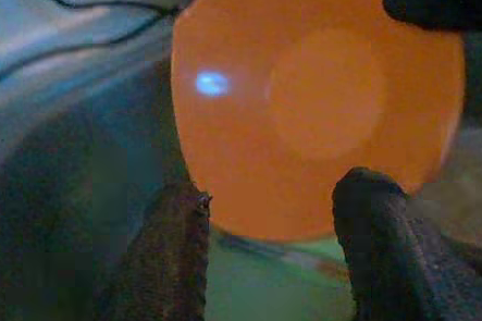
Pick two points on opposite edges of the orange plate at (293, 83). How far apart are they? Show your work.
Real size ≈ 17.3 cm
Endpoints: (179, 130), (425, 30)
Size in the image = √((425 - 179)² + (130 - 30)²) = 266 px
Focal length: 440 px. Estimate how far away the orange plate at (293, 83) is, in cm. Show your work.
Depth = focal length · real size / size in the image = 440 · 17.3 / 266 = 28.6 cm
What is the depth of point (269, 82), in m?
0.32
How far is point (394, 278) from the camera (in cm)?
7.0
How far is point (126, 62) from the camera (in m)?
0.41
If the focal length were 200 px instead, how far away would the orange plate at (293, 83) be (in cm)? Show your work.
Depth = focal length · real size / size in the image = 200 · 17.3 / 266 = 13.0 cm
